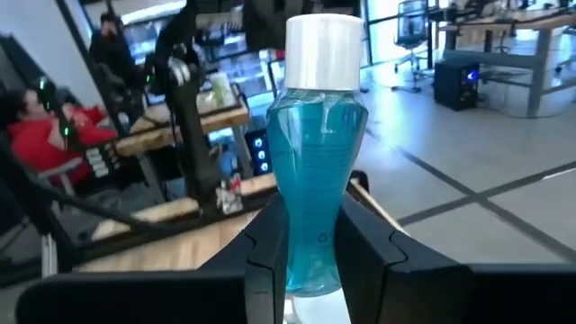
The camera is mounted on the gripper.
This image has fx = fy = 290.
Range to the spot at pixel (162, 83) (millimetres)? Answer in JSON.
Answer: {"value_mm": 583}
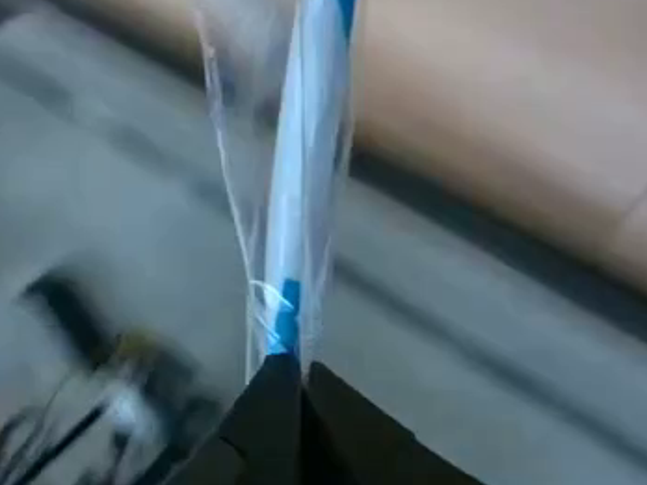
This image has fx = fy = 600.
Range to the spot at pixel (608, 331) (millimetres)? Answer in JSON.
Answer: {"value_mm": 242}
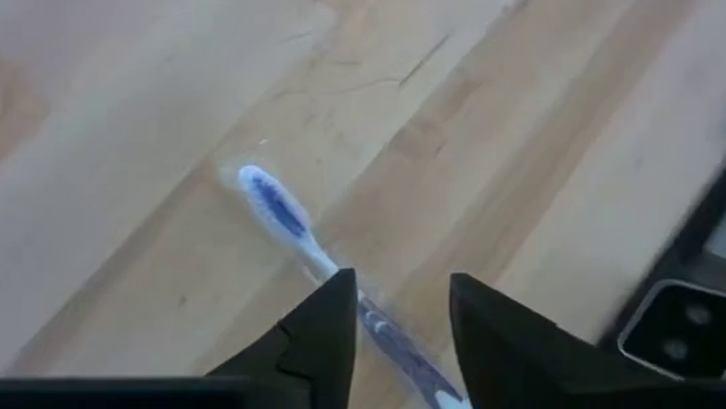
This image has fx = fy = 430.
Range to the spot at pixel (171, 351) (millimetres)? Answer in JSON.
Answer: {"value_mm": 150}
